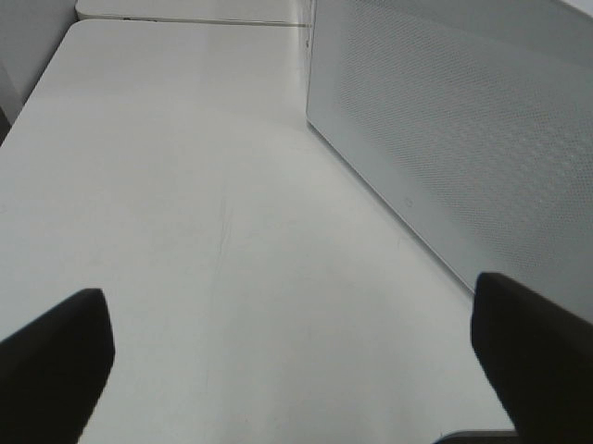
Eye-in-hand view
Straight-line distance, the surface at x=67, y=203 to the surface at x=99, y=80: 8.3 inches.
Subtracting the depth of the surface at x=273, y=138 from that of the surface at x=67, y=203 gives -2.9 inches.
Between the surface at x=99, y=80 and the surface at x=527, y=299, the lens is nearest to the surface at x=527, y=299.
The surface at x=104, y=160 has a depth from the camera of 19.7 inches.
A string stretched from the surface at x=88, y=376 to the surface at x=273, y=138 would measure 17.4 inches.
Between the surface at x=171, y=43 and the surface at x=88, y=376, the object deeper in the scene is the surface at x=171, y=43.
